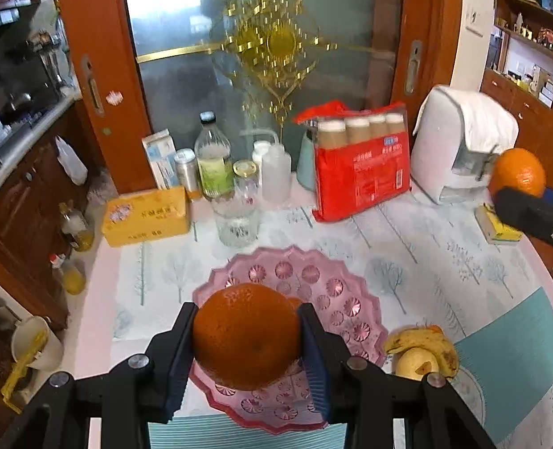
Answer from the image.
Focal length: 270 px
dist the table at pixel column 423, row 260 to the spotted banana at pixel column 430, row 338, in cm?
Answer:
I get 21.1 cm.
depth from camera for the bottle at pixel column 214, row 162
Measure in cm.
Answer:
The depth is 52.4 cm.
What's the as-the-crow-flies distance from the bottle at pixel column 214, row 162 to the red pack at pixel column 361, row 171, in cm?
Answer:
Just about 29.3 cm.
closer to camera: the table at pixel column 423, row 260 or the yellow pear at pixel column 417, row 364?
Answer:
The yellow pear.
